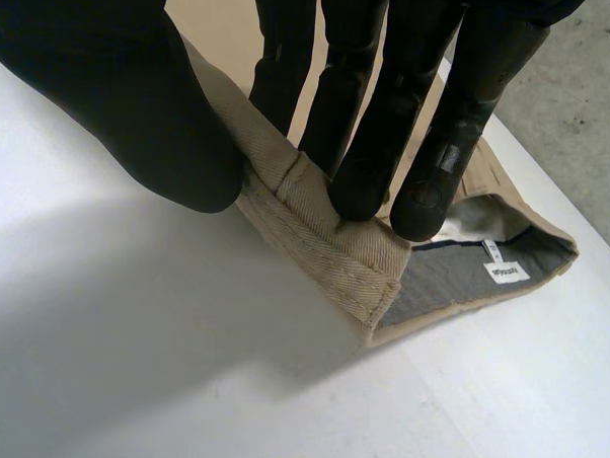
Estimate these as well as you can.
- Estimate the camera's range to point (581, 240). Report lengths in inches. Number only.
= 21.5
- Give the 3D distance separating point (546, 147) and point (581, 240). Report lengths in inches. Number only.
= 6.2
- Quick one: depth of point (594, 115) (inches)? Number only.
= 22.5
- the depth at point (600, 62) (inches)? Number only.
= 21.8
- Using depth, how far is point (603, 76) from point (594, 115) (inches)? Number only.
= 2.0
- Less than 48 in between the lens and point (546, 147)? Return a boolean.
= True
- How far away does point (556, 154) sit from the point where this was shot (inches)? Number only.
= 24.0
